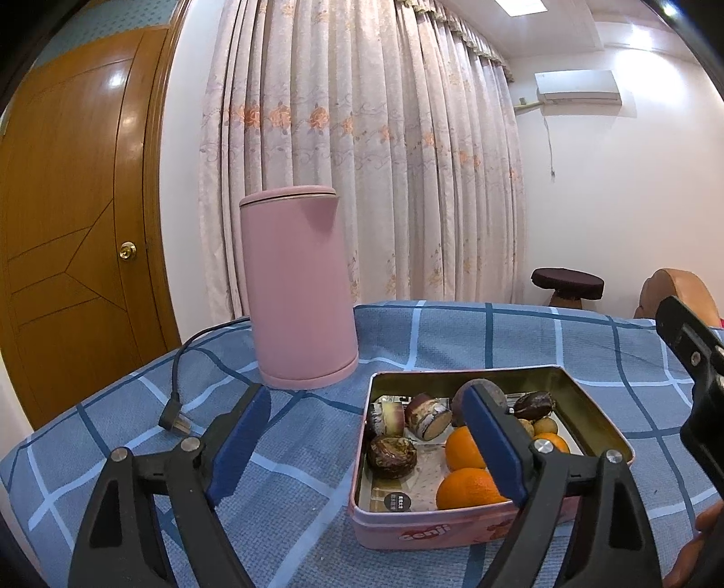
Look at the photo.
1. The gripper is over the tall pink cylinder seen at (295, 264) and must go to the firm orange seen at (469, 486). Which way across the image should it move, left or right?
Right
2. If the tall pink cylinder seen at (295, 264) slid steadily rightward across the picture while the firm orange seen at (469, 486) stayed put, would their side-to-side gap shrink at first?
Yes
